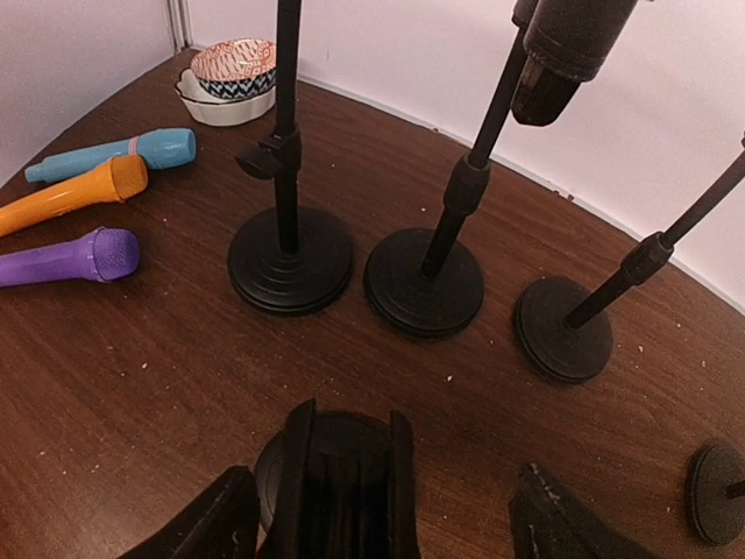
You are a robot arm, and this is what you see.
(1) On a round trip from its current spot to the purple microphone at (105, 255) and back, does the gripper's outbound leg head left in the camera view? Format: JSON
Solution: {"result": "yes"}
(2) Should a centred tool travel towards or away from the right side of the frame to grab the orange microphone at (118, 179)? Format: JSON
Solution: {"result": "away from"}
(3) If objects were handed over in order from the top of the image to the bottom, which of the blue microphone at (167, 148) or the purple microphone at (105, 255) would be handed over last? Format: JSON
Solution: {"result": "the purple microphone"}
